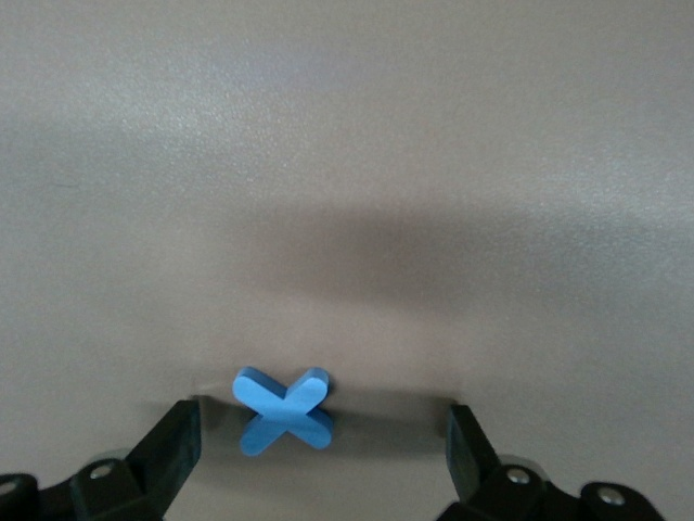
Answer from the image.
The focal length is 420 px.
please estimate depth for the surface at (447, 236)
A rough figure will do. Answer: As far as I can tell, the surface at (447, 236) is 14 cm from the camera.
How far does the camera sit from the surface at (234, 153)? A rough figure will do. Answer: From where the picture was taken, the surface at (234, 153) is about 13 cm away.
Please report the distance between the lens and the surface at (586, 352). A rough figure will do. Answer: The surface at (586, 352) appears at a camera distance of 14 cm.
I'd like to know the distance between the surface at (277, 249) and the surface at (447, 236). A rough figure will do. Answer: The actual distance between the surface at (277, 249) and the surface at (447, 236) is close to 6 cm.
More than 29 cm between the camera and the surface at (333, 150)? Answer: no
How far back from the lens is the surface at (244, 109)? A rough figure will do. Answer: The surface at (244, 109) has a depth from the camera of 13 cm.
